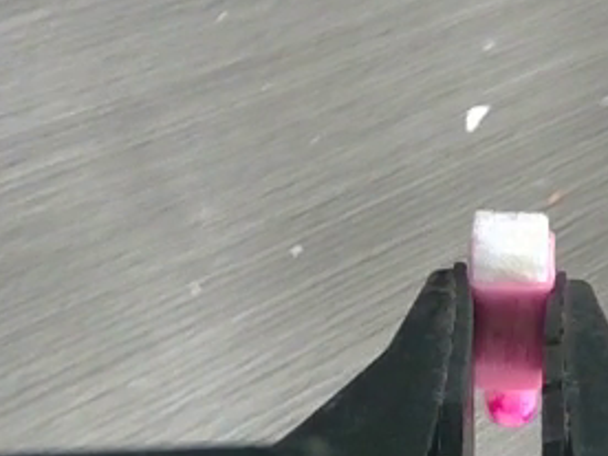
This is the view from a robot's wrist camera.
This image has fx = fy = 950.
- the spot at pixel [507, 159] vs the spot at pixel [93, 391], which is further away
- the spot at pixel [507, 159]
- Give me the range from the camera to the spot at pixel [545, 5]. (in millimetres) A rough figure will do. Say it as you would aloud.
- three hundred fifty-three millimetres
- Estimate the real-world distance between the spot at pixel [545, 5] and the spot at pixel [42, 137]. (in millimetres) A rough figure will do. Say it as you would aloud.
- one hundred eighty-five millimetres
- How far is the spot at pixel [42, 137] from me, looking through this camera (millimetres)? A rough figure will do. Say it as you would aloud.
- two hundred ninety-two millimetres
